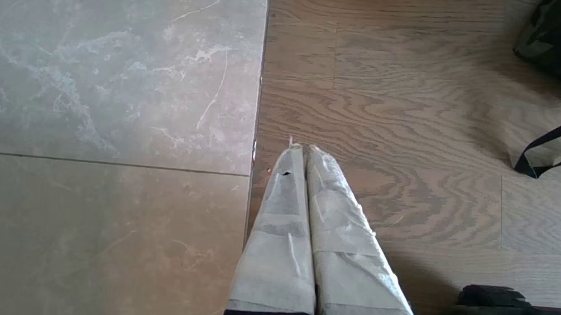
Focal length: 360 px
* **the point at (44, 22) camera distance:** 0.66 m.
* **point-to-point distance the point at (287, 86)–the point at (44, 22):** 0.46 m.
* **camera range to the point at (416, 299):** 0.59 m.
* **the point at (36, 227) observed depth:** 0.60 m.
* **camera depth of the point at (447, 74):** 0.66 m.
* **point-to-point distance the point at (36, 227)–the point at (20, 294):** 0.11 m.
* **distance camera to the point at (95, 57):** 0.65 m.
